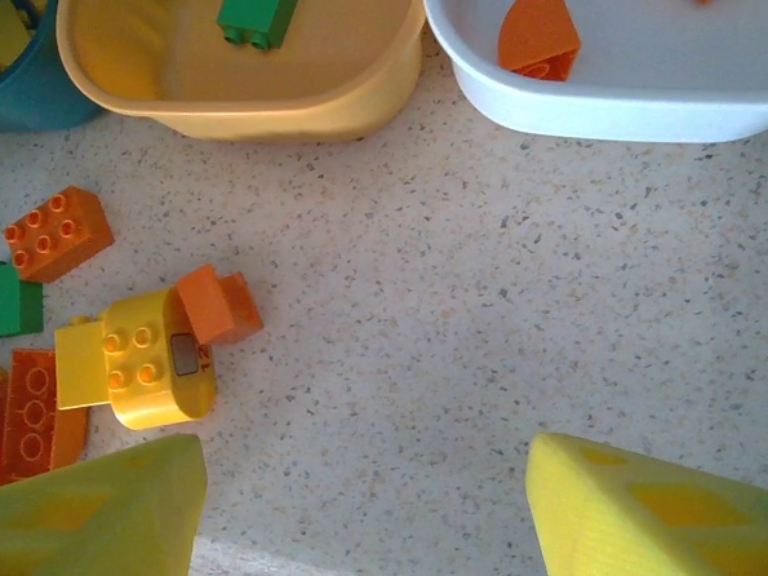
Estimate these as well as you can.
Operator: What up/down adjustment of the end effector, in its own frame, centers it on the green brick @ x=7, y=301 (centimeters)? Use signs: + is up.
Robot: -6.1
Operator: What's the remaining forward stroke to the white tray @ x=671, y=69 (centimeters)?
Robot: 16.4
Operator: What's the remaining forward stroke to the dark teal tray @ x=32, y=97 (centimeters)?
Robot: 18.9
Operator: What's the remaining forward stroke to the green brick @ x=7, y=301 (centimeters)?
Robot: 16.5
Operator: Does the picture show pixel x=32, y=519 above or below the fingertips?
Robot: below
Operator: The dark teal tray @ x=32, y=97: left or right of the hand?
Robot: left
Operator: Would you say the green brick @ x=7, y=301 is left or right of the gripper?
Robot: left
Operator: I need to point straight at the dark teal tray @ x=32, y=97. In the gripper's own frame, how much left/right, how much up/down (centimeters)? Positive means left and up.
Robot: [16.1, 4.0]
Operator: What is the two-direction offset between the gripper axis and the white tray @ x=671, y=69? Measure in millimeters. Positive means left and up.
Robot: [-133, 55]
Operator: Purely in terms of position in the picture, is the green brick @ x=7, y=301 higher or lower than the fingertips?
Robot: higher
